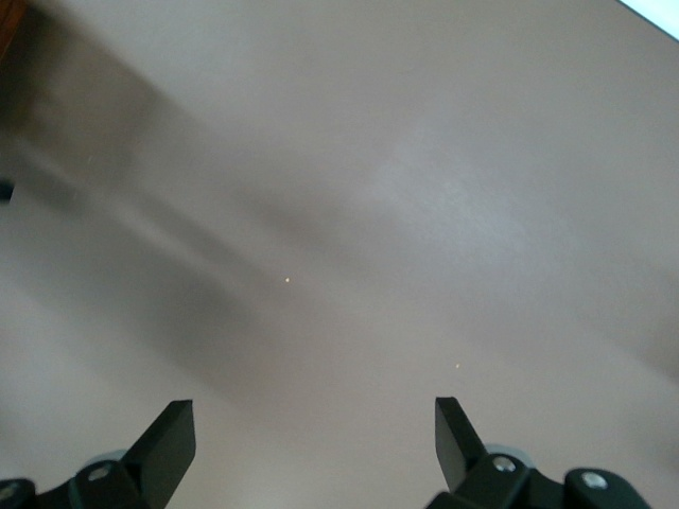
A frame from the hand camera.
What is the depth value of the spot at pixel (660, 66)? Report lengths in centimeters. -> Close to 45.0 cm.
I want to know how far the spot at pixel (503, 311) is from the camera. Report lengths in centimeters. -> Approximately 50.7 cm.
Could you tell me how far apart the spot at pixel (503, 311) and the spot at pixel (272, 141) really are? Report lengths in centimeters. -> My estimate is 35.7 cm.
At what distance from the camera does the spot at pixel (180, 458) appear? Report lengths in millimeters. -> It's roughly 137 mm from the lens.
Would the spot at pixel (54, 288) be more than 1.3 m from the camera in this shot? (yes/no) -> no
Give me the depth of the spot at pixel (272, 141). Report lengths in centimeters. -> The spot at pixel (272, 141) sits about 51.2 cm away.
